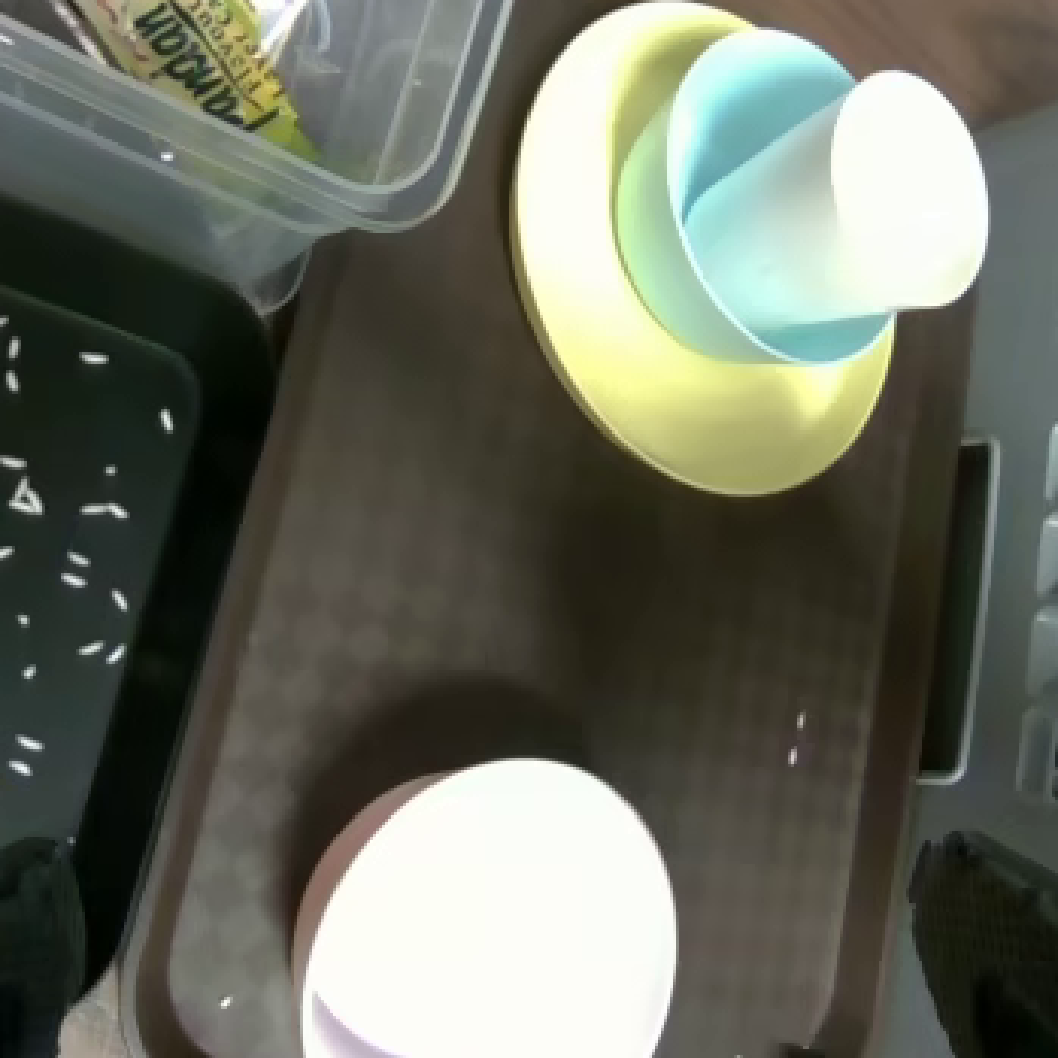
If this photo were rotated a quarter turn anticlockwise, which part would the yellow-green plate at column 738, row 425 end up in, bottom or top? Top
Assuming x increases rightward, does the yellow-green plate at column 738, row 425 have a larger x-coordinate than the image's centre pixel? Yes
Looking at this photo directly, which side of the picture is the small white cup at column 838, row 231 on, right or left? Right
